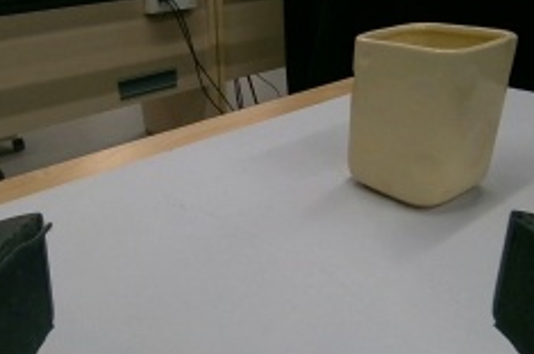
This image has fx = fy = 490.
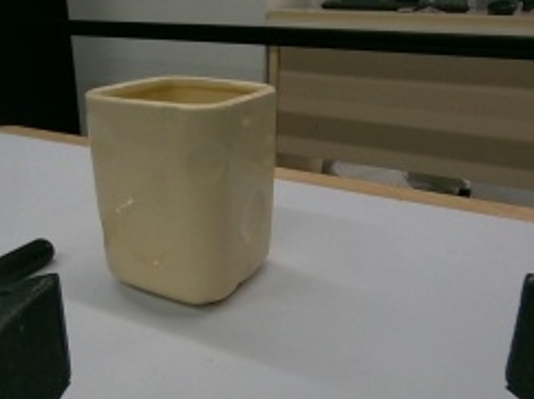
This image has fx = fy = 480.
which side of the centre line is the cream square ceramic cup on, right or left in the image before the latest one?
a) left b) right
b
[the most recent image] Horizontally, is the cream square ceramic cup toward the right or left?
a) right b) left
b
